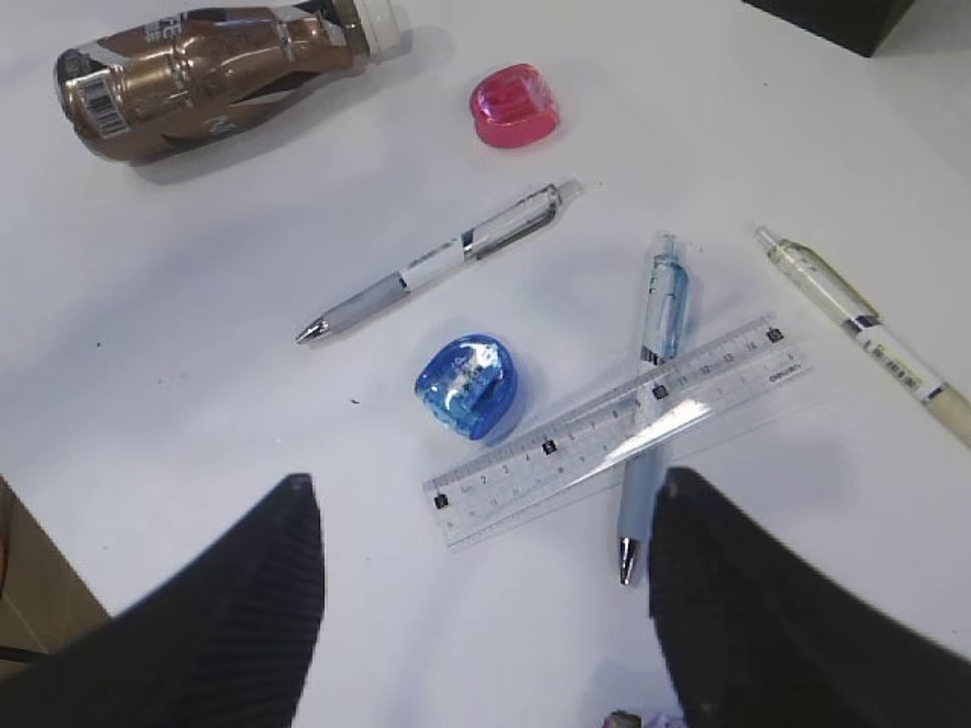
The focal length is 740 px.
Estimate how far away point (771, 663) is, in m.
0.075
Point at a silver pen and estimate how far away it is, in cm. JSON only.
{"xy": [439, 261], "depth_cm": 34.2}
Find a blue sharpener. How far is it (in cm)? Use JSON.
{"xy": [468, 385], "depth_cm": 30.6}
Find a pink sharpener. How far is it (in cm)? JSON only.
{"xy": [516, 106], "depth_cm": 36.2}
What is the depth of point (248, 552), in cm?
9.0
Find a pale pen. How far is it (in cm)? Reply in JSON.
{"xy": [874, 343], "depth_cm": 29.8}
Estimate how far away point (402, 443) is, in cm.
31.9
